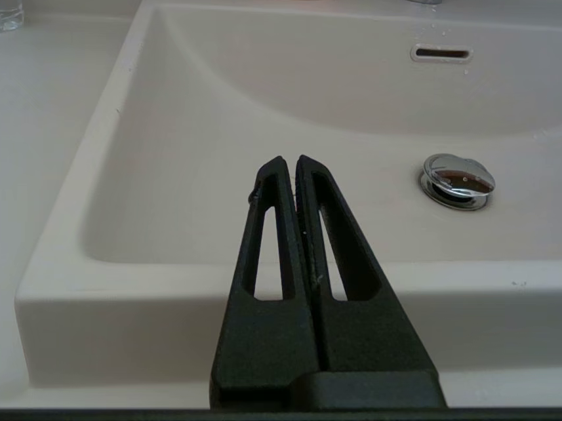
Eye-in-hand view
If a grasp were aimed at the exact centre of this view, on which side of the drain plug near (455, 180) would the gripper close, left or right? Format: JSON
=> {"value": "left"}
After a pan to centre the drain plug near (455, 180) that stops halfway, on which side of centre does the drain plug near (455, 180) remain, right or left? Format: JSON
=> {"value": "right"}
